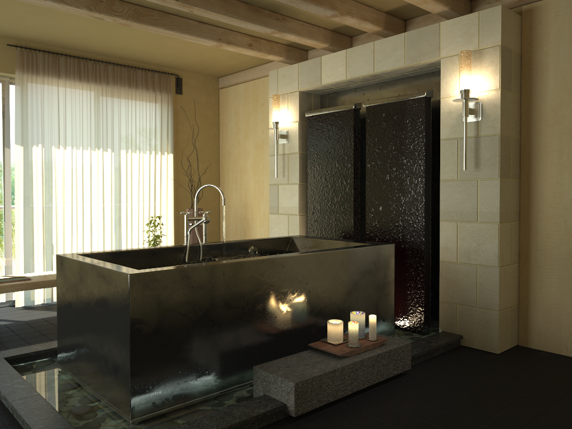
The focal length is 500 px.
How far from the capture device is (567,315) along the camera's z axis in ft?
11.3

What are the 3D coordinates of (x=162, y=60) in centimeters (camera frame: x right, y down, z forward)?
(-141, -167, 564)

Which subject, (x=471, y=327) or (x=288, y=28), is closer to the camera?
(x=471, y=327)

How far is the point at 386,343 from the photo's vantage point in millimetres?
3068

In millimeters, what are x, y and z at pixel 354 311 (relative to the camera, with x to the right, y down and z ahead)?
(435, 662, 3124)

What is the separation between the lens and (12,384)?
2.74 m

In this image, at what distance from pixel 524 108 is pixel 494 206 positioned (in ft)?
2.57

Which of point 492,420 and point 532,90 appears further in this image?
point 532,90

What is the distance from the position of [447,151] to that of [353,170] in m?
0.93

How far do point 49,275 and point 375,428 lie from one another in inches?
132

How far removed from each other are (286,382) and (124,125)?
406cm

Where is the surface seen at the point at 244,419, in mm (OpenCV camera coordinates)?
(-194, 990, 2309)

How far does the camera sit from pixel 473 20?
11.7 feet

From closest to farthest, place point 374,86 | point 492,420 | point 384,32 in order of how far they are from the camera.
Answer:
point 492,420 → point 384,32 → point 374,86

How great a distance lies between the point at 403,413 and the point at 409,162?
2069mm

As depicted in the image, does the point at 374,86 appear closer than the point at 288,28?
No

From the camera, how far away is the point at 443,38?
3.74 m

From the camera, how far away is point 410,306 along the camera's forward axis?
402 cm

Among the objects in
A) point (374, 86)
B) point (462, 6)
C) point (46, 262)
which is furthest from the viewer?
point (46, 262)

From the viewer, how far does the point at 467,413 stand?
2.55 metres

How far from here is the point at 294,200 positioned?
499 cm

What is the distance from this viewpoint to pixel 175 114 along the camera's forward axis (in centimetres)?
608

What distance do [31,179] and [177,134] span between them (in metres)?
1.78
